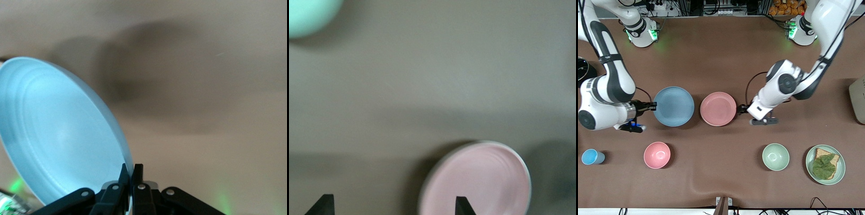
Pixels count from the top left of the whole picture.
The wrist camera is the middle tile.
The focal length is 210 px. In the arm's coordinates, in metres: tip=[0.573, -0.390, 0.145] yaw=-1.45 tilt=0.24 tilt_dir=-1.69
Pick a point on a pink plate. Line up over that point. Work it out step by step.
Pink plate: at (480, 190)
Spot straight below the gripper: (378, 159)
Error right in the picture ≈ 0.160 m
Error up in the picture ≈ -0.063 m
Picture right, in the arm's axes = (cos(yaw), sin(yaw)) = (cos(-1.45), sin(-1.45)) = (0.121, -0.993)
Picture up, in the arm's axes = (-sin(yaw), cos(yaw)) = (0.993, 0.121)
Move = error right * picture right + error up * picture up = 0.160 * (0.121, -0.993) + (-0.063) * (0.993, 0.121) = (-0.043, -0.167) m
Goal = tip + move = (0.573, -0.390) + (-0.043, -0.167) = (0.530, -0.557) m
Length of the move = sqrt((-0.043)^2 + (-0.167)^2) = 0.172 m
Lined up already (within 0.02 m)? 0.172 >= 0.02, so no
